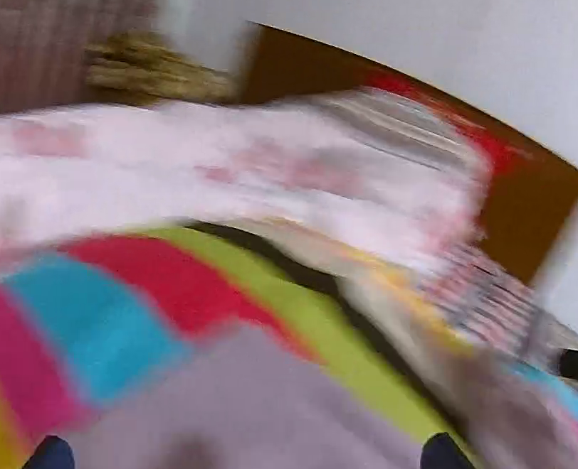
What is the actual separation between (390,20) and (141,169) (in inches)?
54.41

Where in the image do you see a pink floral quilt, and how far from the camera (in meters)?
(38,194), 0.403 meters

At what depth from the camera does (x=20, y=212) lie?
382 millimetres

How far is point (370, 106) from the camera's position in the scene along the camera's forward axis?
128.5 cm

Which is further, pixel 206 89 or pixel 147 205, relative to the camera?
pixel 206 89

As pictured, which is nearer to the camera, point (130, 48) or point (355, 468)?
point (355, 468)

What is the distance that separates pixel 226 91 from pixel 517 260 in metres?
1.33

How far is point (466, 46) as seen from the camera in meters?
1.42

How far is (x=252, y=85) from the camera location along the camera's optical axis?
1.85 m

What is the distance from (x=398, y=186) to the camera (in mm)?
1052

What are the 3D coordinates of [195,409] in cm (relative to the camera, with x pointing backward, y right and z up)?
(-17.4, -4.0, -7.4)

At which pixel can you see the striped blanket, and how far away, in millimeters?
(102, 329), 200 millimeters

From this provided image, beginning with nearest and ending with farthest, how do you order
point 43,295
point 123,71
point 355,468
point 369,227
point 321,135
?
point 355,468 → point 43,295 → point 369,227 → point 321,135 → point 123,71

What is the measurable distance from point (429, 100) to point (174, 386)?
4.710ft

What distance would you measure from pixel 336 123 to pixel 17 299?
115.2cm

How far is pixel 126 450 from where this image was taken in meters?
0.14

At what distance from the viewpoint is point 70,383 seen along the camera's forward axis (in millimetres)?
164

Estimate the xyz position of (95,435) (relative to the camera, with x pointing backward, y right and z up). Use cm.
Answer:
(-14.5, -7.4, -7.6)

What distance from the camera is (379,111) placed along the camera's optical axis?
1.26m
